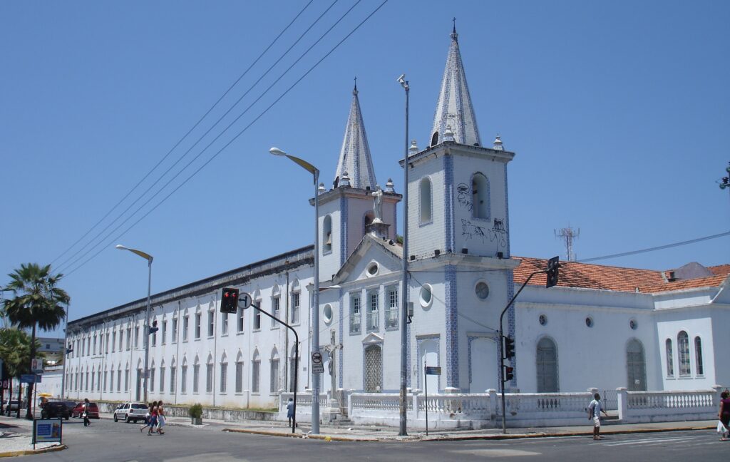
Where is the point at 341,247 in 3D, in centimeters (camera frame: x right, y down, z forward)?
(-124, 87, 4203)

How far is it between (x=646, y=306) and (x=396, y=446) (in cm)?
2267

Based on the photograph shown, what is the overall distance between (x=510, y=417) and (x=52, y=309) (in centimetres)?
3742

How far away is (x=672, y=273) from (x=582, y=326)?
996 cm

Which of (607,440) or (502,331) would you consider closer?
(607,440)

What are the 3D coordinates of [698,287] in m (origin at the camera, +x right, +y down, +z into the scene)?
(16.19, 2.75, 39.09)

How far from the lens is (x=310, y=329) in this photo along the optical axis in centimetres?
4344

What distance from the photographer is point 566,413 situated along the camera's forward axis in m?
31.9

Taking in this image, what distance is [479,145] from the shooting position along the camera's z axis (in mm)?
36344

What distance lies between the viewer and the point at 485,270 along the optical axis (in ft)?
115

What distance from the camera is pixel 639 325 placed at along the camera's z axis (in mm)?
40938

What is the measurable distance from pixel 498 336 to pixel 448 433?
22.3 ft

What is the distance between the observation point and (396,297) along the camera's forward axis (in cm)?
3725

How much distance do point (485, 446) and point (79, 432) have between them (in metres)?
21.2

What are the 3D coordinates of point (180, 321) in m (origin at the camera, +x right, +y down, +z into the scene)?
(-14.42, 7.09, 62.88)

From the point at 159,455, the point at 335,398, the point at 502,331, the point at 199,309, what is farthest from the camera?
the point at 199,309

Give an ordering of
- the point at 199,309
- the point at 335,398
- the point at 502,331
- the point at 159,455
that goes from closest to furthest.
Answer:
1. the point at 159,455
2. the point at 502,331
3. the point at 335,398
4. the point at 199,309

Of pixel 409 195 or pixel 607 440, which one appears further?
pixel 409 195

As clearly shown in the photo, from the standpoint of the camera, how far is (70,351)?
7588 centimetres

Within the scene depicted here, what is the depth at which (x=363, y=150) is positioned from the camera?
145 feet

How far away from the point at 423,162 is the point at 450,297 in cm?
662

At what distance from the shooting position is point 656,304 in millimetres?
41219

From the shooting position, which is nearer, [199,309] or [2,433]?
[2,433]
